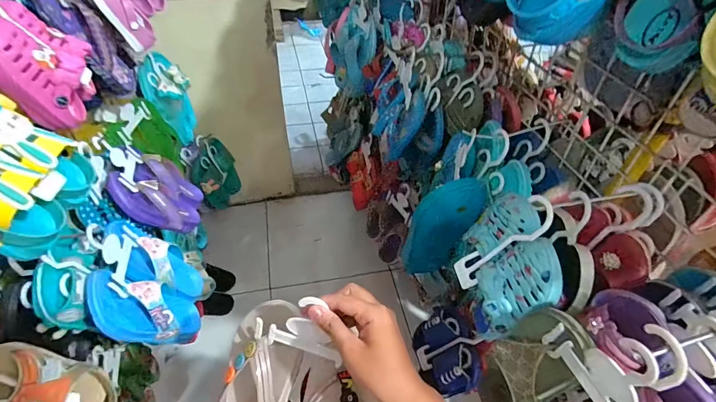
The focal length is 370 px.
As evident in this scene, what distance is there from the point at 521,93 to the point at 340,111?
2.391ft

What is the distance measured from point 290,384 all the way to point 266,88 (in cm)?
96.7

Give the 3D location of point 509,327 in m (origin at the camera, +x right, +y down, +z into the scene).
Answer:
(0.186, 0.155, 0.453)

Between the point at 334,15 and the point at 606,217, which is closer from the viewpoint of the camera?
the point at 606,217

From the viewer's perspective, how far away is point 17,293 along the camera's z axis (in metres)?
0.466

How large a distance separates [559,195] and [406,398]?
36.2cm

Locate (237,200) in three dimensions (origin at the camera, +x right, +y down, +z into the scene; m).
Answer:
(-0.429, -0.003, 1.309)

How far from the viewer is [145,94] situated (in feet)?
2.769

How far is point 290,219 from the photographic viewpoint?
56.13 inches

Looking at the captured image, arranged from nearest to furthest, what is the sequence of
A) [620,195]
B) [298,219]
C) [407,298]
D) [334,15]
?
[620,195], [334,15], [407,298], [298,219]

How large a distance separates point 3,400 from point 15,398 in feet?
0.034

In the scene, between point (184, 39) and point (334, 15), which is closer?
point (184, 39)

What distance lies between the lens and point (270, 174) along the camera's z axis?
136.0 centimetres

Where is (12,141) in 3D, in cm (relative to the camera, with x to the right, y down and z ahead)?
(-32.2, -5.6, 34.4)

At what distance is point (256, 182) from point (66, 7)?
31.83 inches

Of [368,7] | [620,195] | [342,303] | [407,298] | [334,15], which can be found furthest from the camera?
[407,298]

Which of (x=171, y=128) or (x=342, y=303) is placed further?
(x=171, y=128)

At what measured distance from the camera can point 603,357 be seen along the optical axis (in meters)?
0.311

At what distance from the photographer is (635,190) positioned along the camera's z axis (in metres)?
0.440

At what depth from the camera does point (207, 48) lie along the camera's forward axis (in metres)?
0.972

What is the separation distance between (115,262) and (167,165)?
9.75 inches

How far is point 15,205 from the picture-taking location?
31.3cm

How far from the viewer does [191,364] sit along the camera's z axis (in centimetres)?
106.1
